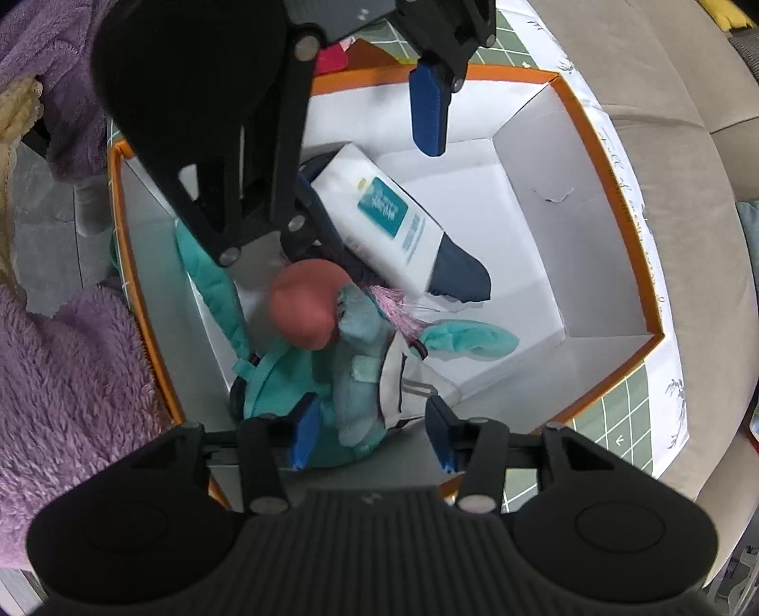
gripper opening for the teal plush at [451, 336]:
2.3 centimeters.
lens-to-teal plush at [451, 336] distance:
24.9 centimeters.
